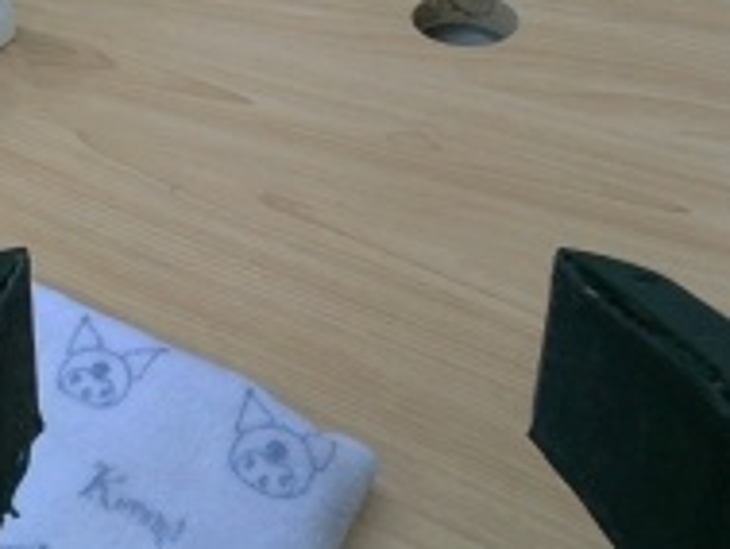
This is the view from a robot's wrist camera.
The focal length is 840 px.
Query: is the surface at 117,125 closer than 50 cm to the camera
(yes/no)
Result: yes
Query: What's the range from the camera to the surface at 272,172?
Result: about 32.8 cm
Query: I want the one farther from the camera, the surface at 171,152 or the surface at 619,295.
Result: the surface at 171,152
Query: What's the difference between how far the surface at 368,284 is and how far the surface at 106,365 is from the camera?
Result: about 7.3 cm
